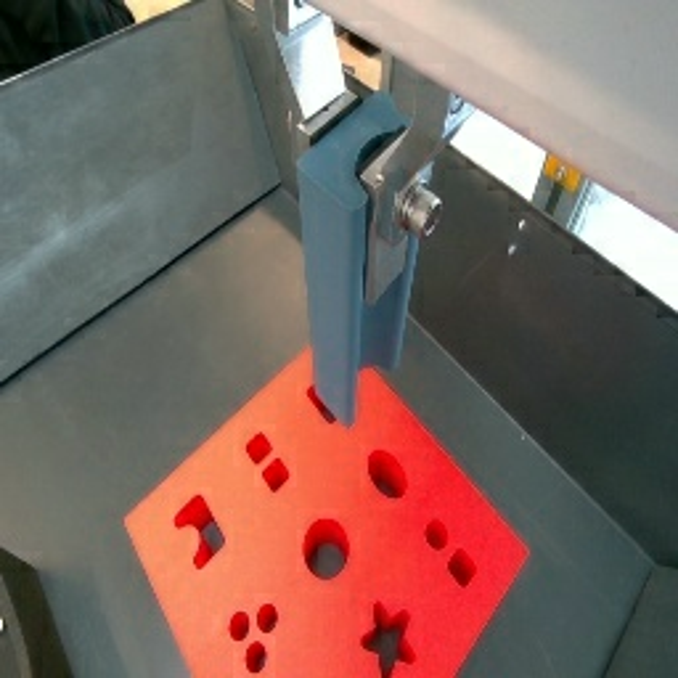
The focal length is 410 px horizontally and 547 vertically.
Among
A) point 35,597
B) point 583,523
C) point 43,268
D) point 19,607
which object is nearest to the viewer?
point 19,607

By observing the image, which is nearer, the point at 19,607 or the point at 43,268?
the point at 19,607

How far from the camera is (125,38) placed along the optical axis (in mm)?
495

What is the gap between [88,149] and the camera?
1.573 ft

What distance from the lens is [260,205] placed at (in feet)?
1.897

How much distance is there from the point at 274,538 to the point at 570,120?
308 millimetres

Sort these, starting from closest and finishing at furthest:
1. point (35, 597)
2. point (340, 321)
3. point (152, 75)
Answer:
point (340, 321)
point (35, 597)
point (152, 75)

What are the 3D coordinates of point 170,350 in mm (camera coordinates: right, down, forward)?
(-181, 10, 466)

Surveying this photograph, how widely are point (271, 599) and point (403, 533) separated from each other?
0.108m

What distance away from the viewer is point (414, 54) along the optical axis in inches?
3.00

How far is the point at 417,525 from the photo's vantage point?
32.7 centimetres

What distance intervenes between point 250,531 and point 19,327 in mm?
328

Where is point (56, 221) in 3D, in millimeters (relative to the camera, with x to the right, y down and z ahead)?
(-312, -100, 465)

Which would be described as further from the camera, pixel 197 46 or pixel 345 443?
pixel 197 46

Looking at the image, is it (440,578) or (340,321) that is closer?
(340,321)

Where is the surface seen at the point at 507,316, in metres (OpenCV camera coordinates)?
(0.167, -0.016, 0.392)

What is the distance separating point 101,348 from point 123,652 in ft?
0.810

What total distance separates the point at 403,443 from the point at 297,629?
0.458 ft

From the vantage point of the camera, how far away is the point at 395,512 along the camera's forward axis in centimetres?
33.3

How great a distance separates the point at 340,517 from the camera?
0.330 m

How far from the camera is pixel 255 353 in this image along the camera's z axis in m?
0.465

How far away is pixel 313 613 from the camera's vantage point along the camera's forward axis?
0.982ft

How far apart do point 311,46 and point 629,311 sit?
300 millimetres
